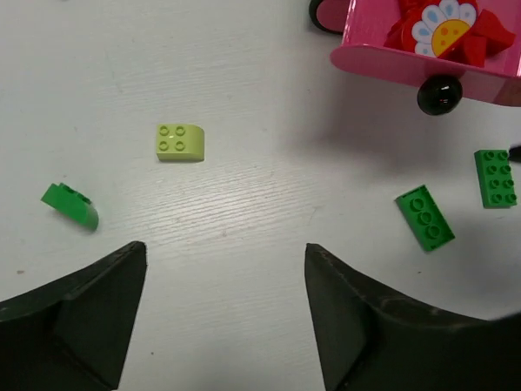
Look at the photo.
Q: If the image is read out row by row starting from the top, is the small green brick at (427,222) reached after the lime-yellow studded block at (179,143)?
A: yes
Q: From the camera's angle, does the small green brick at (427,222) head right if it's pushed at the lime-yellow studded block at (179,143)?
A: no
Q: To widen the gap between the lime-yellow studded block at (179,143) and the small green brick at (427,222), which way in the picture should the lime-yellow studded block at (179,143) be slid, right or left?
A: left
